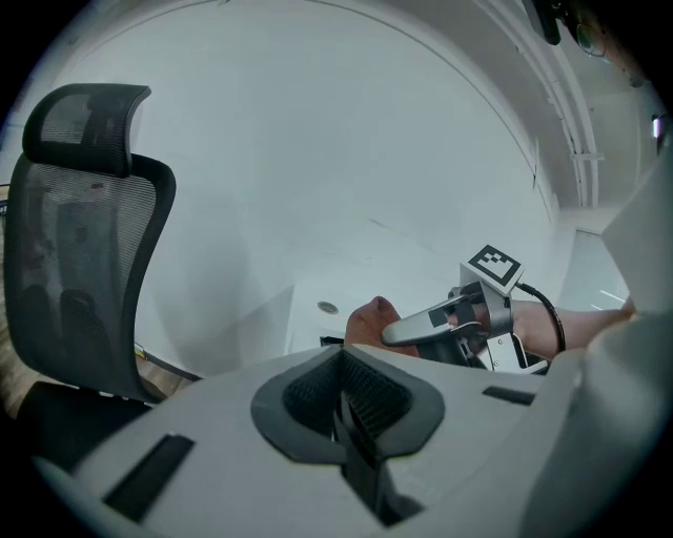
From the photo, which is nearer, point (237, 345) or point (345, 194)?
point (345, 194)

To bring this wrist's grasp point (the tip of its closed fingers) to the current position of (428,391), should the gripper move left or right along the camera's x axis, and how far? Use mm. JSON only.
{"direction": "right", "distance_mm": 28}

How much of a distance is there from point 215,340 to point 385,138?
107.2 centimetres

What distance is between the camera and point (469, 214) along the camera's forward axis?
627 millimetres

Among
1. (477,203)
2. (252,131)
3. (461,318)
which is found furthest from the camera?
(477,203)

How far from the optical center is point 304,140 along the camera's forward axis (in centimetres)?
43.5

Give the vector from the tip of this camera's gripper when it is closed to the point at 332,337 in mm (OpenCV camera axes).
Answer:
(-16, 47, 107)

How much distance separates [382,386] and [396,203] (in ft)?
1.98

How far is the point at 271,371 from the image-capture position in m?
0.07

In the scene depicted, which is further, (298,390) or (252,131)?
(252,131)

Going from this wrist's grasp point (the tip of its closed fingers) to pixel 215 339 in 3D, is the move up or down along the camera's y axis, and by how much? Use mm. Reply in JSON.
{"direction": "down", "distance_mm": 261}

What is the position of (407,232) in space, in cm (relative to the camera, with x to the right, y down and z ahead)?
(27.2, -13.9, 58.9)

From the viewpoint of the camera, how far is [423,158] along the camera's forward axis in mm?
516

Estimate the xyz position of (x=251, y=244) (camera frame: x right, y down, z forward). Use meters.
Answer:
(-0.291, -0.080, 0.496)

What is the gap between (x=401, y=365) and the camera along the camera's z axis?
2.93 inches

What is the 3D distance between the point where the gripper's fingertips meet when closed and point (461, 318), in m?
0.14

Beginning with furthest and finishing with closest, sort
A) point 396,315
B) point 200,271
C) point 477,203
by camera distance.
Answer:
point 477,203 > point 200,271 > point 396,315

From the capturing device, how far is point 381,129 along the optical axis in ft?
1.52

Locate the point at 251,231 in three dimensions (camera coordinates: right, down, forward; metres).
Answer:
(-0.288, -0.121, 0.485)

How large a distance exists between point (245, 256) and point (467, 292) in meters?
0.59

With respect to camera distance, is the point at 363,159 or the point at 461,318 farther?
the point at 363,159

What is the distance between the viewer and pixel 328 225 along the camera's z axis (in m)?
0.53

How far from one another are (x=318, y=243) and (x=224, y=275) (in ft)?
1.19

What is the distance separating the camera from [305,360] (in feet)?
0.27

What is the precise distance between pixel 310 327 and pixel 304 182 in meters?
0.44

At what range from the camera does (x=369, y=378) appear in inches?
2.88
